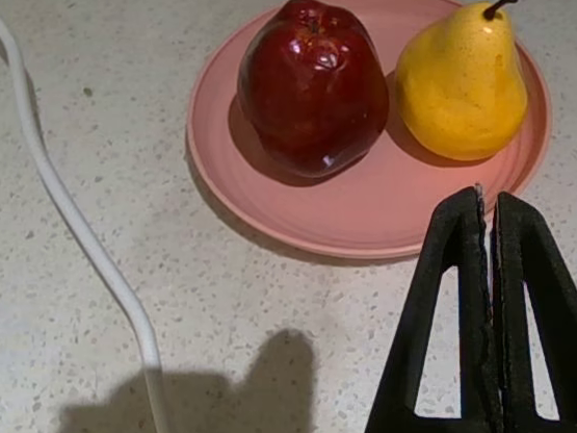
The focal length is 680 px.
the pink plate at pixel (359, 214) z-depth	33 centimetres
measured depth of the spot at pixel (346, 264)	32 centimetres
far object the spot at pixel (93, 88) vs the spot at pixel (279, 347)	The spot at pixel (93, 88)
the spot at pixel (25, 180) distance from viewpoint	38 centimetres
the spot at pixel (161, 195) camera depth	36 centimetres
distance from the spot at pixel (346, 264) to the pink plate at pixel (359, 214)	3 centimetres
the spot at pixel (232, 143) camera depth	36 centimetres
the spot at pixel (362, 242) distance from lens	32 centimetres
